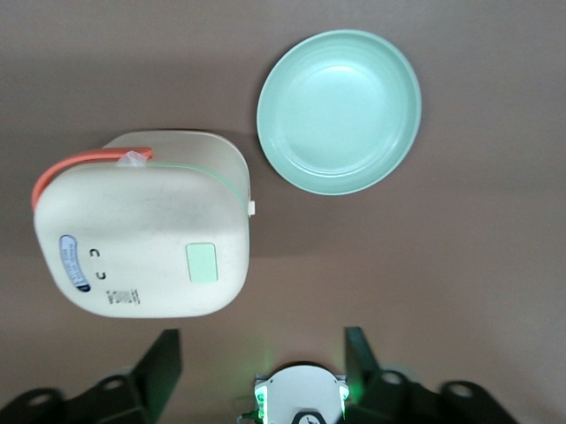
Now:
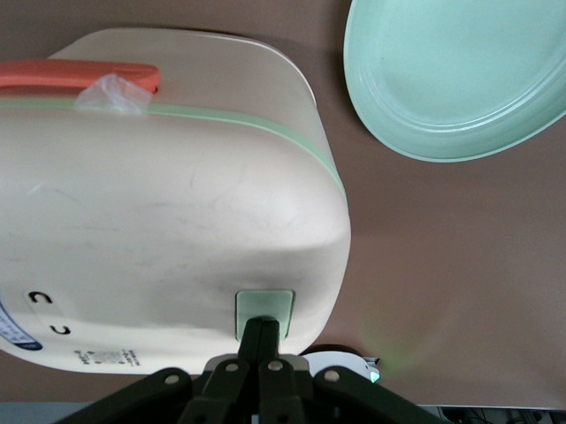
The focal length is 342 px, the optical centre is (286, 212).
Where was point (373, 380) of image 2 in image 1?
[346, 397]
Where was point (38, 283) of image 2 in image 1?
[95, 243]
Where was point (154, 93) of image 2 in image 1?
[149, 158]
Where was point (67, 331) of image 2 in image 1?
[104, 276]
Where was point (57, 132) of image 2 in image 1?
[110, 173]
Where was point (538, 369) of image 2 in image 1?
[496, 383]
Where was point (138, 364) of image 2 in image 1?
[139, 302]
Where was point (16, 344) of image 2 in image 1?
[77, 287]
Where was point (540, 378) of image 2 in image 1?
[504, 394]
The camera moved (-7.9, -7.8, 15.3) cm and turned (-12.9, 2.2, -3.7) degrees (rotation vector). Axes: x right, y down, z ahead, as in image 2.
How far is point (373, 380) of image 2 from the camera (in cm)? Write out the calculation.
Match in image 1: (346, 397)
Lens distortion: small
Without the rotation = (346, 397) rotated by (12.9, -2.2, 3.7) degrees = (319, 309)
Parallax in y = 309 - 380 = -71 px
Pixels from centre = 309 - 212 = 97 px
Depth = (focal length * move down - pixels from centre * move ahead) / parallax = (342 * (-7.8) - 97 * 15.3) / (-71) = (-2667.6 - 1484.1) / (-71) = -4151.7 / (-71) = 58.5 cm
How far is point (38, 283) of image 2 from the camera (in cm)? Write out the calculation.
Match in image 1: (95, 243)
Lens distortion: small
Without the rotation = (95, 243) rotated by (12.9, -2.2, 3.7) degrees = (76, 152)
Parallax in y = 152 - 283 = -131 px
Pixels from centre = 152 - 212 = -60 px
Depth = (focal length * move down - pixels from centre * move ahead) / parallax = (342 * (-7.8) - (-60) * 15.3) / (-131) = (-2667.6 - (-918)) / (-131) = -1749.6 / (-131) = 13.4 cm
